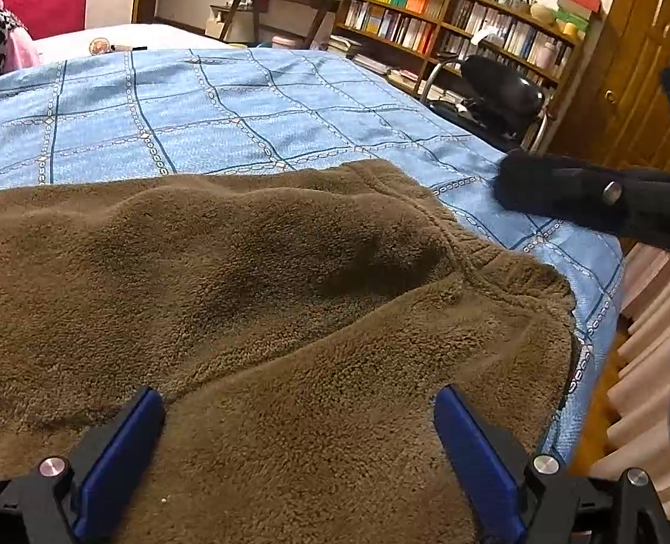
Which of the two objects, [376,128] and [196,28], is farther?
[196,28]

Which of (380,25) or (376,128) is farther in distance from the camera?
(380,25)

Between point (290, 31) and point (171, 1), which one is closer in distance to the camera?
point (290, 31)

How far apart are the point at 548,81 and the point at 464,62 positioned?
524mm

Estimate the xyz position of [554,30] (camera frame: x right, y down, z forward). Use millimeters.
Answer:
(1198, -1284, 1380)

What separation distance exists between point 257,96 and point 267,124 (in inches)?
4.70

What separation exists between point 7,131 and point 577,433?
28.37 inches

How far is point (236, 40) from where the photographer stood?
9.629ft

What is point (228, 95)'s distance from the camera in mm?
533

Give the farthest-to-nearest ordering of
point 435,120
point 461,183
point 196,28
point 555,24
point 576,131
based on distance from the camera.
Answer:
point 196,28 > point 576,131 > point 555,24 > point 435,120 > point 461,183

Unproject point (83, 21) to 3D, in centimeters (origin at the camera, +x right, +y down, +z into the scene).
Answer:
(-210.6, -225.4, 207.0)

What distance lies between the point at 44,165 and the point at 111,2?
11.879ft

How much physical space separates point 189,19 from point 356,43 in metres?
2.961

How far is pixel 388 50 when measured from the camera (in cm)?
217.8

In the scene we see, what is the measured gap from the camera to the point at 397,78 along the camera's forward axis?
7.112 feet

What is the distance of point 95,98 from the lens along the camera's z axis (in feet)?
1.396

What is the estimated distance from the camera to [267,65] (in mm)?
658

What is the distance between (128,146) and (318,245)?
332 millimetres

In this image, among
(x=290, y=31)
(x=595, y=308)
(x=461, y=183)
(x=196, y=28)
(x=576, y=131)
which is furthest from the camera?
(x=196, y=28)

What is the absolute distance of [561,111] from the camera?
1.682m

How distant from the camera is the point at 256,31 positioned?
9.839 ft

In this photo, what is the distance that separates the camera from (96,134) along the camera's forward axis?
0.364 metres

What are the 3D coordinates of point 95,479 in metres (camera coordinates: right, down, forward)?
(-0.053, 0.047, 0.060)
